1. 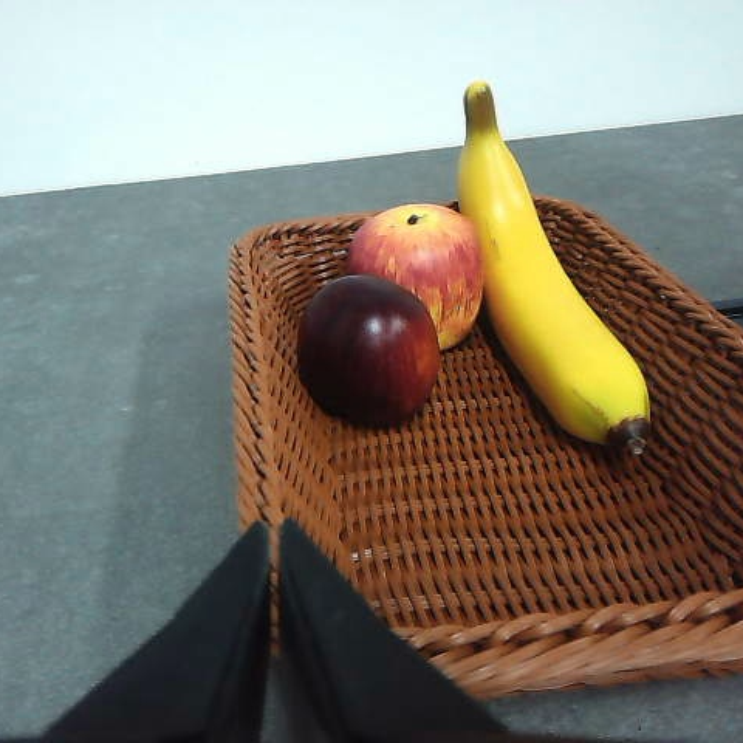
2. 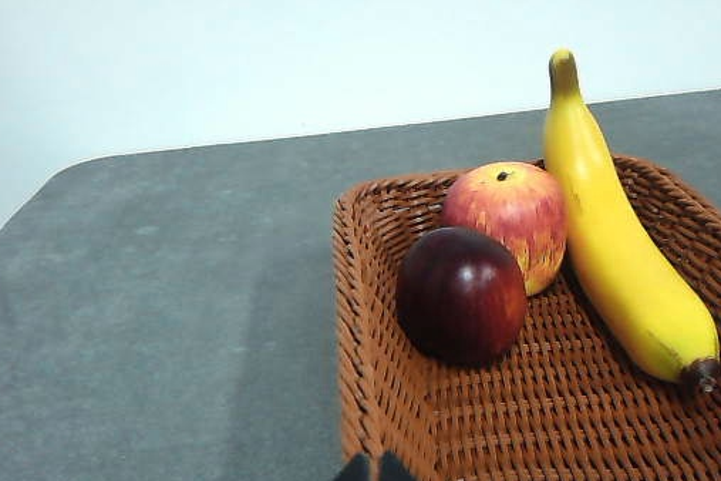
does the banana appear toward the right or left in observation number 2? Right.
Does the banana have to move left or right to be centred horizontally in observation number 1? Left.
